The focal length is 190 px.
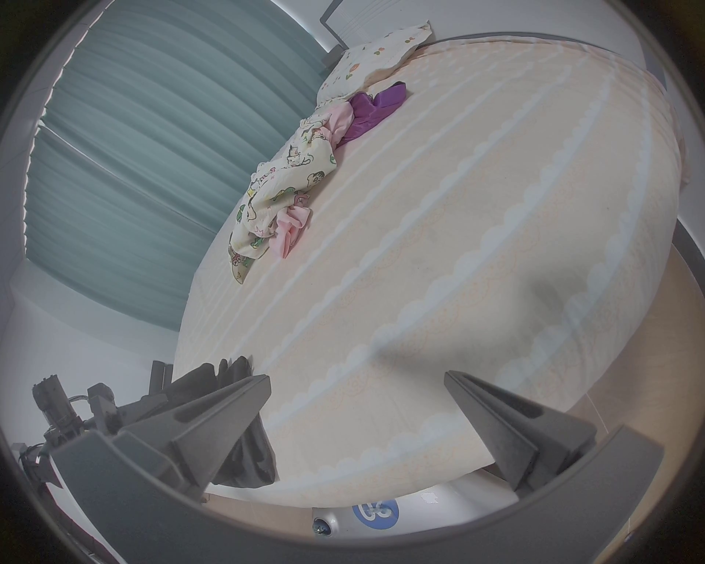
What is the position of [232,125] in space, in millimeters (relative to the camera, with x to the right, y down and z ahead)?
(-866, -1134, 985)

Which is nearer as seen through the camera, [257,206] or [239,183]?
[257,206]

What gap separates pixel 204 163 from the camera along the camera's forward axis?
1.067 meters

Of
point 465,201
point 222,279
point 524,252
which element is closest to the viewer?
point 524,252

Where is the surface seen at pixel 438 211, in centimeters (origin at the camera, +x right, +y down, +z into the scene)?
(8.0, -6.6, 16.1)

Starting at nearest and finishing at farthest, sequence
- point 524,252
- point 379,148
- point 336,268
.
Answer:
point 524,252
point 336,268
point 379,148

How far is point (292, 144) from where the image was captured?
385 millimetres

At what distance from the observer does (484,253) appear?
122mm

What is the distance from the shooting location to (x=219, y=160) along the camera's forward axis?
110.6 cm

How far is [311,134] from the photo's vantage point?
0.309 m

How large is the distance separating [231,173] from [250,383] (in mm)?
1707

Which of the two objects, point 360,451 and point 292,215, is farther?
point 292,215

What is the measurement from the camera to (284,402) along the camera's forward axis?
0.617ft

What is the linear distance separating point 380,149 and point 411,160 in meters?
0.086

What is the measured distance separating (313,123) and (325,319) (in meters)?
0.400

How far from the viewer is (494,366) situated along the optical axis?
0.307ft

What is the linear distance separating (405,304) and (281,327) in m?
0.171

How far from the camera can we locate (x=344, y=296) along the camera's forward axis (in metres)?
0.193

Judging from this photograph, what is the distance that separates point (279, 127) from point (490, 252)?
1.663m

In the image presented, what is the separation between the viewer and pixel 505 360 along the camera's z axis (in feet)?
0.297

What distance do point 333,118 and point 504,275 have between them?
0.426m

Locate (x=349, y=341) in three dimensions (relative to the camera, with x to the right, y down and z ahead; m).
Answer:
(-0.002, 0.053, 0.168)

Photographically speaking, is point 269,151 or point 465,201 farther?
point 269,151
